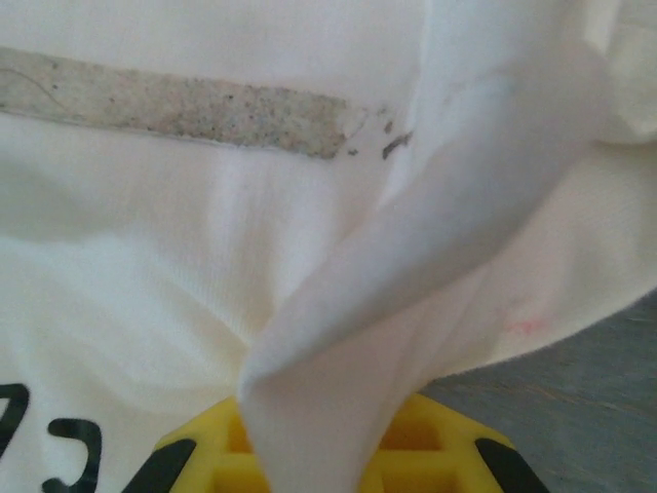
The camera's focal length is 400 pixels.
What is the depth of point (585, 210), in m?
0.106
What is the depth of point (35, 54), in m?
0.110
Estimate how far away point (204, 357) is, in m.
0.112
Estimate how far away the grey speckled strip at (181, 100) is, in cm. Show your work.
Actual size: about 1.6 cm
Opposite edges: (177, 135), (185, 77)
Size in the image = sqrt((185 - 177)^2 + (135 - 77)^2) = 59 px
Distance = focal length * actual size / size in the image = 400 * 1.6 / 59 = 10.8 cm
